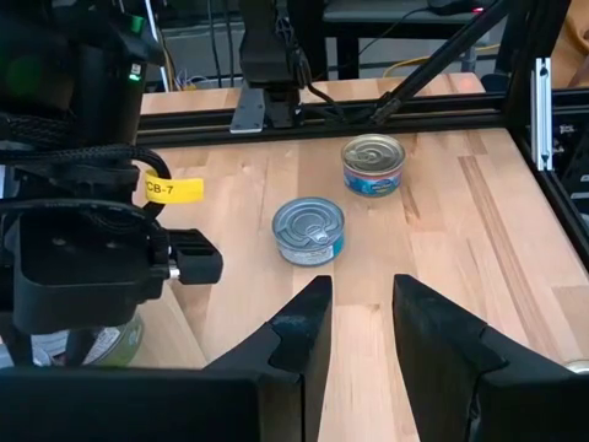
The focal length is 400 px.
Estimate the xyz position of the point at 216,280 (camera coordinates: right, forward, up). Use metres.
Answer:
(-0.052, 0.271, -0.040)

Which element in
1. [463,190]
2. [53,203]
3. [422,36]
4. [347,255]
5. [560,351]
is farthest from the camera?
[422,36]

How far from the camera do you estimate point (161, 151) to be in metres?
0.649

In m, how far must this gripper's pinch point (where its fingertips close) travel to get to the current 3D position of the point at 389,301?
0.330

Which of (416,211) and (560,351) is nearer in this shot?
(560,351)

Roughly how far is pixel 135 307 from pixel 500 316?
0.352 metres

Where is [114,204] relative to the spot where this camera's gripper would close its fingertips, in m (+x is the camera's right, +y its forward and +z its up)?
(-0.108, 0.097, 0.028)

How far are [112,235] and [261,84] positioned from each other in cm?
42.3

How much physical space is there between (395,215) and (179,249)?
32.0cm

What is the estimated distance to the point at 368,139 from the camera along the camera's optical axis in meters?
0.541

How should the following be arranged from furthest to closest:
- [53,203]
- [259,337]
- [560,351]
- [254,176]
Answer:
[254,176] → [560,351] → [53,203] → [259,337]

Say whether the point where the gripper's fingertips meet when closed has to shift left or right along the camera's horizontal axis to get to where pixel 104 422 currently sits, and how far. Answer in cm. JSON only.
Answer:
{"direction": "left", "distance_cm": 3.6}

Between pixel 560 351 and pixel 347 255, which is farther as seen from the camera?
pixel 347 255

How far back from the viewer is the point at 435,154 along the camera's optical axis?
0.576m

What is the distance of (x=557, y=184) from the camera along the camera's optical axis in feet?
1.647

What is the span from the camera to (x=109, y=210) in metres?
0.208

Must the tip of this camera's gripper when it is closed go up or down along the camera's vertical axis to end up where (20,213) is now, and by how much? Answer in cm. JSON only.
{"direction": "up", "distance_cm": 2.4}

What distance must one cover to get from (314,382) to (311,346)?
1.0cm

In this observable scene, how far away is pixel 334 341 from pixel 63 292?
10.86 inches

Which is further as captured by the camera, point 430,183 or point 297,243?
point 430,183

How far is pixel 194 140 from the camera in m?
0.647

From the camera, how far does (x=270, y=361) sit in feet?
0.201

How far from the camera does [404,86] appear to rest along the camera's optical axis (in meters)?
0.567

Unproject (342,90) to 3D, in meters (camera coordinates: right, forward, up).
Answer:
(0.089, 0.717, 0.237)

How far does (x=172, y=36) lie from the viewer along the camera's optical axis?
9.241ft

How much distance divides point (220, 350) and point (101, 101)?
28.1cm

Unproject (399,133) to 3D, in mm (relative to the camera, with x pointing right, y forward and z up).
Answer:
(166, 617, 139)
